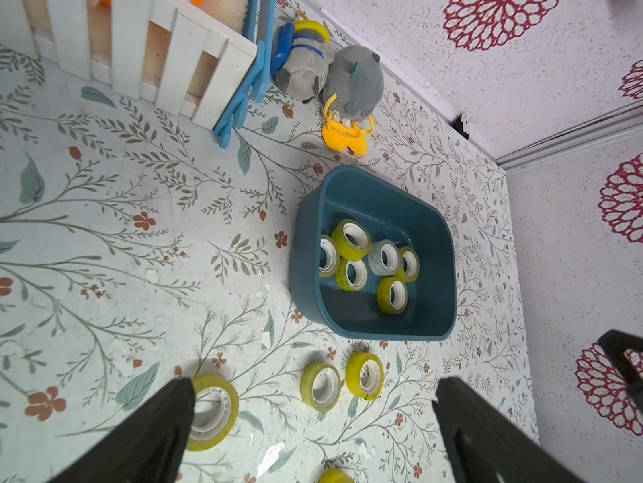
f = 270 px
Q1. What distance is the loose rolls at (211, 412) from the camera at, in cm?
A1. Roughly 23.0 centimeters.

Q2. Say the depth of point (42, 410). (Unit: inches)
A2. Roughly 6.9 inches.

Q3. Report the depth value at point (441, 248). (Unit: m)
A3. Roughly 0.408 meters.

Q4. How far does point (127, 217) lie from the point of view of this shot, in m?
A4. Roughly 0.222 meters.

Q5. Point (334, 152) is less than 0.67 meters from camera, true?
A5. Yes.

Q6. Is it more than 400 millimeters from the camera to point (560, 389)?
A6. Yes.

